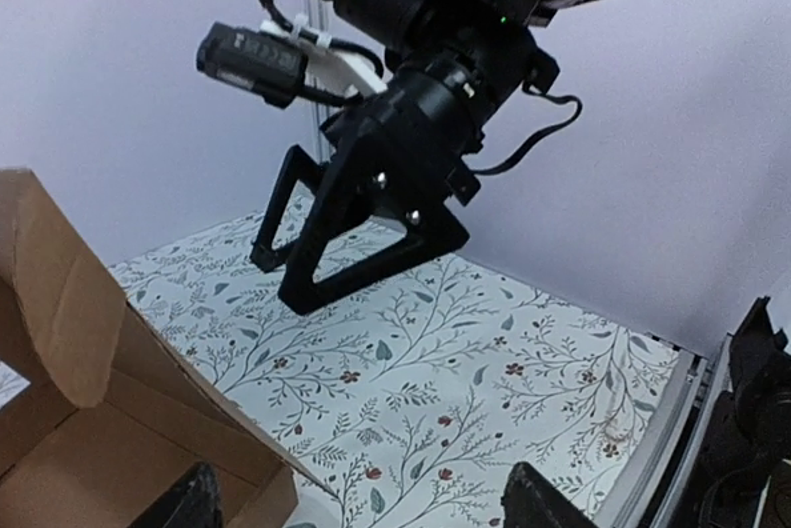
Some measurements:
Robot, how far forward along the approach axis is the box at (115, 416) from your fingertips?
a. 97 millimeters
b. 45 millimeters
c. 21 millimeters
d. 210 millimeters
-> d. 210 millimeters
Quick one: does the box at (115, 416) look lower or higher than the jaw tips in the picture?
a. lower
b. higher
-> b. higher
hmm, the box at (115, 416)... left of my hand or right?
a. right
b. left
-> b. left
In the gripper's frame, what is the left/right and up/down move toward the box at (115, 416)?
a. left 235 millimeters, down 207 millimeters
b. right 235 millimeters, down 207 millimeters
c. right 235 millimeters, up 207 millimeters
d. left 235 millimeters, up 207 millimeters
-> a. left 235 millimeters, down 207 millimeters
